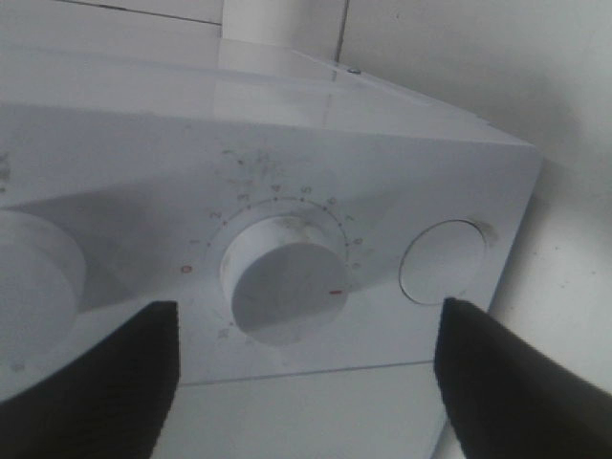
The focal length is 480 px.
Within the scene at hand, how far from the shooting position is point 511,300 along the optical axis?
0.205 metres

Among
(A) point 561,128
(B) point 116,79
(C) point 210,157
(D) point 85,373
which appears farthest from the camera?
(A) point 561,128

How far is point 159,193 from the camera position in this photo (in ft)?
0.448

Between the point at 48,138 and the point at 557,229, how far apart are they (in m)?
0.176

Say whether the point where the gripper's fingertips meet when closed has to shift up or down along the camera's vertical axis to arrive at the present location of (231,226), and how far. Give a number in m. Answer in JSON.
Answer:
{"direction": "up", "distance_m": 0.026}

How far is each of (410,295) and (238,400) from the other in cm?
7.5

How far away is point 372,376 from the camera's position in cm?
19.5

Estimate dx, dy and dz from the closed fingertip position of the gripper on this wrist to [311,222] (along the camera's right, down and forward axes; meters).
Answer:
(0.002, -0.027, 0.032)

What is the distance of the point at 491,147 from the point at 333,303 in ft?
0.256

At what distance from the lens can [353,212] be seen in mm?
159

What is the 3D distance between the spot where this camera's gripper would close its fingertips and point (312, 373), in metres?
0.071

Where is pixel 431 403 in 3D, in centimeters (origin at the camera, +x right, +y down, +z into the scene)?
(5.6, 8.6, 21.4)

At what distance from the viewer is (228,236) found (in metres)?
0.148

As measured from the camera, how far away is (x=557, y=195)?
7.30 inches

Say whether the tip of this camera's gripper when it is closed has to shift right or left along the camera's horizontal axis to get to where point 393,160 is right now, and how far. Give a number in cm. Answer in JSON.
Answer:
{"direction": "right", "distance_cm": 2.8}

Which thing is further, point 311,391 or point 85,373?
point 311,391

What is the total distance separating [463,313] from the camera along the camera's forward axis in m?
0.108

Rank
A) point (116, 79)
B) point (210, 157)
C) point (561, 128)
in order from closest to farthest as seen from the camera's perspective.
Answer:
point (210, 157) < point (116, 79) < point (561, 128)

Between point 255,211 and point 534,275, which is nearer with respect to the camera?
point 255,211

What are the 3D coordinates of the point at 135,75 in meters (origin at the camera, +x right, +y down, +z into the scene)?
(-0.063, -0.050, 0.177)

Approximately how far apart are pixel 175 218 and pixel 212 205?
0.011 m

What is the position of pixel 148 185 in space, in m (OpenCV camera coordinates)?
(-0.044, -0.007, 0.135)

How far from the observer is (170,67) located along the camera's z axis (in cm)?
21.0

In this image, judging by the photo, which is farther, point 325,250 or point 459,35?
point 459,35

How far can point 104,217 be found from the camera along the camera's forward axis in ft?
0.441

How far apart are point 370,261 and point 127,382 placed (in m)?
0.098

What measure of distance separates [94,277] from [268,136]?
0.066 meters
